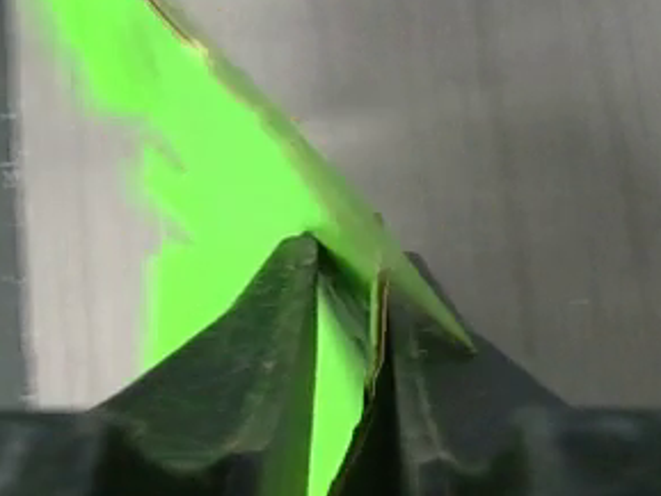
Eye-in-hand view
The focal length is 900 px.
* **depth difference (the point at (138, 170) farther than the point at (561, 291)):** 8.6 centimeters
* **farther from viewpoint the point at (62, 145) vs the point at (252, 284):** the point at (62, 145)
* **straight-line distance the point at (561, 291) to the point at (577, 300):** 0.6 centimeters
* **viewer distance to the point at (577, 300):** 29.9 centimeters
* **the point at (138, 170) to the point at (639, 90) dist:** 21.0 centimeters
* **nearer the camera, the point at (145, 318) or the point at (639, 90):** the point at (639, 90)
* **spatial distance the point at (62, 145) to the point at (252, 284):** 31.0 centimeters
